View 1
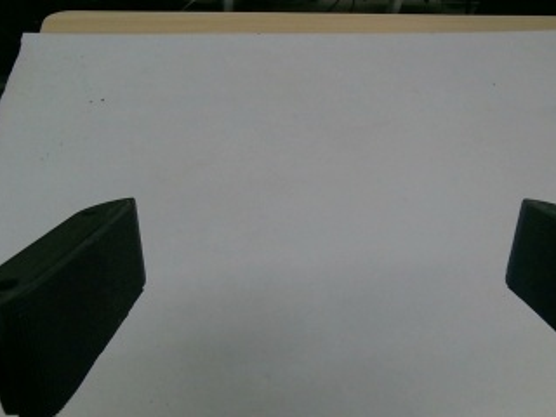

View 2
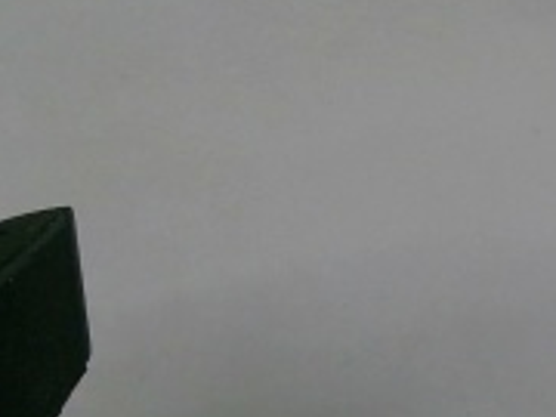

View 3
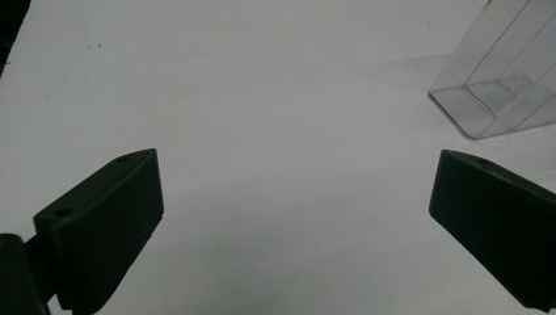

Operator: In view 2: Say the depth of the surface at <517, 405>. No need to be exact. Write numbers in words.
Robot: one hundred fifty-five millimetres
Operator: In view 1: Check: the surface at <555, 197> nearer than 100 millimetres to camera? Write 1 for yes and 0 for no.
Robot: 0
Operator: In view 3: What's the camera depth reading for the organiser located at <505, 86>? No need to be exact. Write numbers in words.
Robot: one hundred eighty-seven millimetres
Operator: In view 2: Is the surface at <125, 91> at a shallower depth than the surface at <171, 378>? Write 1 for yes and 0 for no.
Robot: 0
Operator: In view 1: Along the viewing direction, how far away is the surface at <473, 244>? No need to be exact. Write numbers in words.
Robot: two hundred twenty-two millimetres
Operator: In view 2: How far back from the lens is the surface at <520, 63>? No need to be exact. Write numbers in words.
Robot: two hundred thirty-two millimetres
